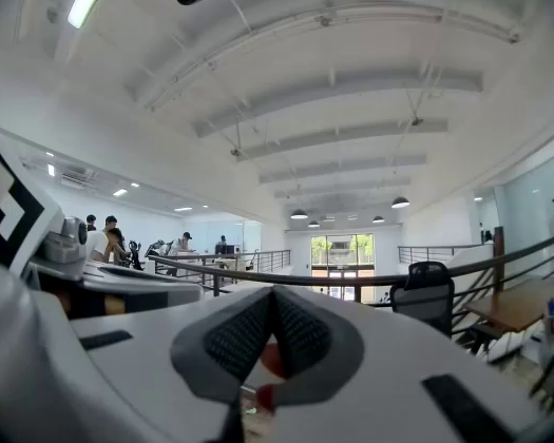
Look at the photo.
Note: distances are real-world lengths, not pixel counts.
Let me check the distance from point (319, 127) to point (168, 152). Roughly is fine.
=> Looks like 10 feet.
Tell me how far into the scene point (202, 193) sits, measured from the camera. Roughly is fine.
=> Close to 11 feet.
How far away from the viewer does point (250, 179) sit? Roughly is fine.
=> The camera is 17 feet from point (250, 179).
